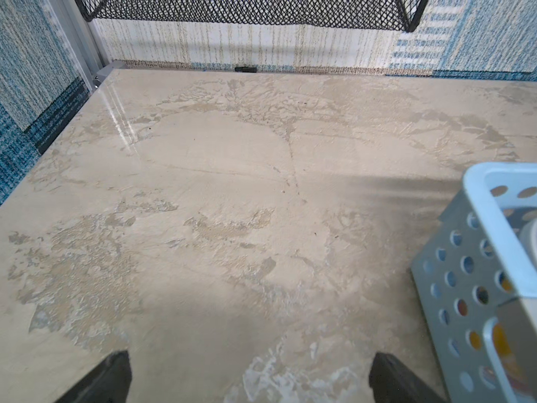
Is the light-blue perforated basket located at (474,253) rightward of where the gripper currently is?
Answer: Yes.
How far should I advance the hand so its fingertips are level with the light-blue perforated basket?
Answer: Approximately 3.3 cm.
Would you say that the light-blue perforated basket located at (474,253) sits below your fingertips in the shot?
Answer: No.
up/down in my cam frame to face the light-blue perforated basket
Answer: Up.
